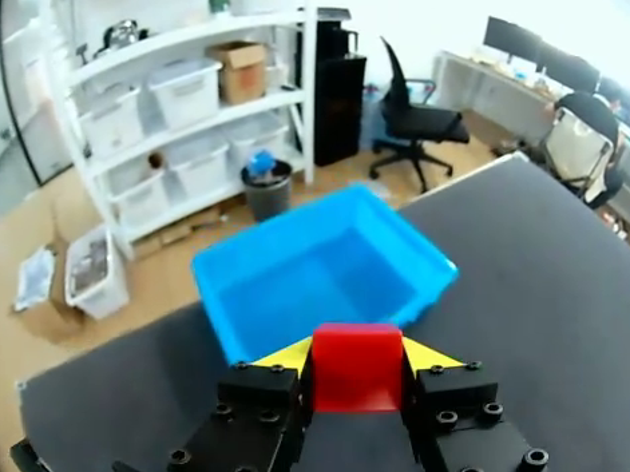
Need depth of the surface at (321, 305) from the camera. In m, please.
0.32 m.
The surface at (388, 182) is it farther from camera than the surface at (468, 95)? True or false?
False.
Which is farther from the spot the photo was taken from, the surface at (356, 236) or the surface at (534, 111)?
The surface at (534, 111).
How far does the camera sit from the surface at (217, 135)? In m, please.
1.35 m.
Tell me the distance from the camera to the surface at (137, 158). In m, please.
1.16 m.
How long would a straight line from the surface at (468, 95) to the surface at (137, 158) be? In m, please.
3.02 m.
